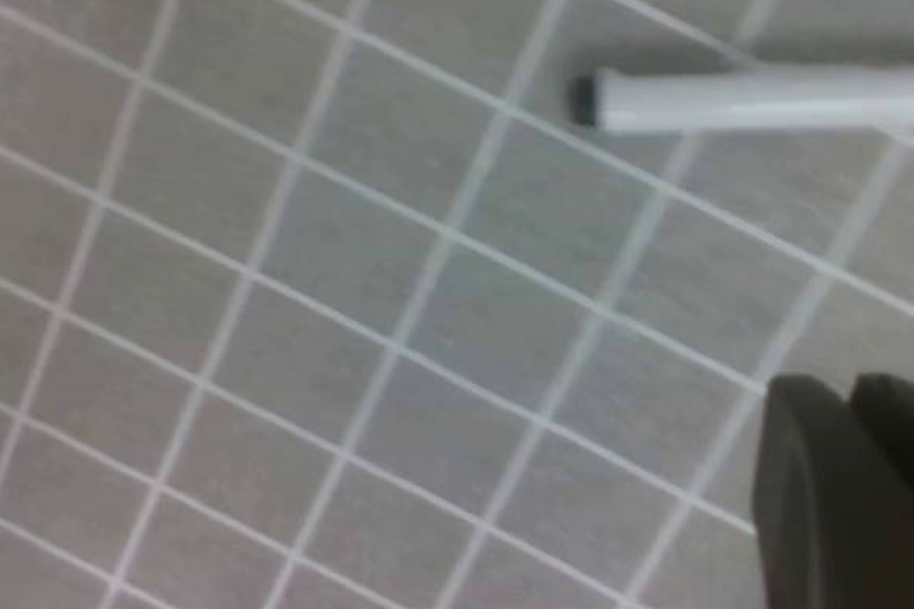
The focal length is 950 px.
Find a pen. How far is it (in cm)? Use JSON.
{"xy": [799, 99], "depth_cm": 24.4}
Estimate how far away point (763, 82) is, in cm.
24.5
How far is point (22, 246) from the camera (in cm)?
29.8
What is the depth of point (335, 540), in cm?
30.5
